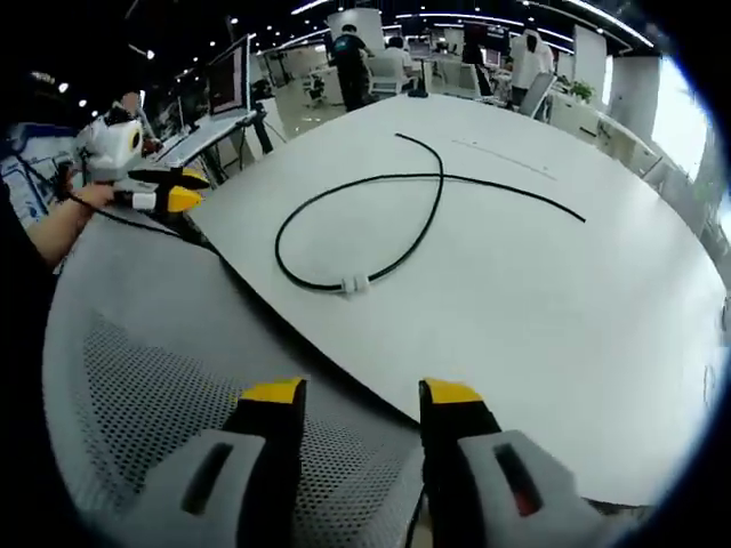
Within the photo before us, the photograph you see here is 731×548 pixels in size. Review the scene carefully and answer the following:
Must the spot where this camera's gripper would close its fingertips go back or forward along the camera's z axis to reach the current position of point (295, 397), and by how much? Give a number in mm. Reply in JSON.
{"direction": "back", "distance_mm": 38}

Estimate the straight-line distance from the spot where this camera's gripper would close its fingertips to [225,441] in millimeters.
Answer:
88

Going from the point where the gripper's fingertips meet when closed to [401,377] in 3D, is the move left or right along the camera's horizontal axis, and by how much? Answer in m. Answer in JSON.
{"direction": "right", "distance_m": 0.031}

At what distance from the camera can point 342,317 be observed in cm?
27.1

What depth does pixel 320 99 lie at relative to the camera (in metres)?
3.262

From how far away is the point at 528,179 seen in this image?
371 mm

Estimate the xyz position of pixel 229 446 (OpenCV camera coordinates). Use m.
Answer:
(-0.041, 0.051, 0.050)

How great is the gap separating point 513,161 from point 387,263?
394mm

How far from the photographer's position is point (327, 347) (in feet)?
0.828

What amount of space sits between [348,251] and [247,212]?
0.854ft

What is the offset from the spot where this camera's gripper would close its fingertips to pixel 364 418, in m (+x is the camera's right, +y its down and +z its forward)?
(-0.005, 0.066, 0.068)

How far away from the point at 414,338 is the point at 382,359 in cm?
4.0

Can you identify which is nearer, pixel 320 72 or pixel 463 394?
pixel 463 394

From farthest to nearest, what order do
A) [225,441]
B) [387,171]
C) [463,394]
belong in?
1. [387,171]
2. [463,394]
3. [225,441]

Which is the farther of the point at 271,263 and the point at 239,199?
the point at 239,199

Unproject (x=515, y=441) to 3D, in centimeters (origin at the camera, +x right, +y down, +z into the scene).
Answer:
(4.5, 4.9, 5.0)

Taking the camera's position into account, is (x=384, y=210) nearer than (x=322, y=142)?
Yes

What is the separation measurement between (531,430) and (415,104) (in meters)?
0.960

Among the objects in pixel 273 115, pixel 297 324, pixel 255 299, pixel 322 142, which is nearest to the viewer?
pixel 297 324

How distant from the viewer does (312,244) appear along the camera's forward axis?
347mm

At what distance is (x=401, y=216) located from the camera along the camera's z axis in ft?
1.153

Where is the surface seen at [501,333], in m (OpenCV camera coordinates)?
(0.147, 0.061, 0.227)

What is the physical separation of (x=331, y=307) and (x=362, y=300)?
0.037 metres

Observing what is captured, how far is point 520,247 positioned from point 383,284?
7.94 inches

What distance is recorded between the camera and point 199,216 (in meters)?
0.481

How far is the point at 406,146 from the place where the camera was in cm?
48.7

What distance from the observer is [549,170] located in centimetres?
38.5
